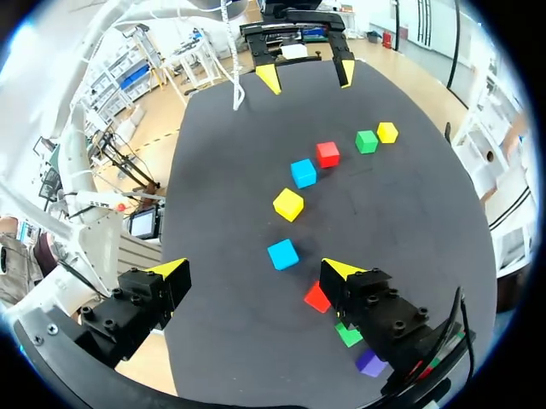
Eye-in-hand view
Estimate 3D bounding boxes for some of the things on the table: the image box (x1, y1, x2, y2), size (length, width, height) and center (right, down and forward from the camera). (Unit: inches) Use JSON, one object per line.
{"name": "yellow cube", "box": [273, 188, 304, 222], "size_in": [1.3, 1.3, 1.2], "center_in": [0.9, 0.2, 10.1]}
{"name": "blue cube", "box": [291, 158, 317, 188], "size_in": [1.4, 1.3, 1.2], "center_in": [1.9, -1.8, 10.8]}
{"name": "green cube", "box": [356, 130, 379, 154], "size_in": [1.5, 1.2, 1.1], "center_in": [6.7, -4.3, 11.1]}
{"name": "red cube", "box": [317, 141, 340, 168], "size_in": [1.4, 1.3, 1.1], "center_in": [3.6, -3.1, 11.2]}

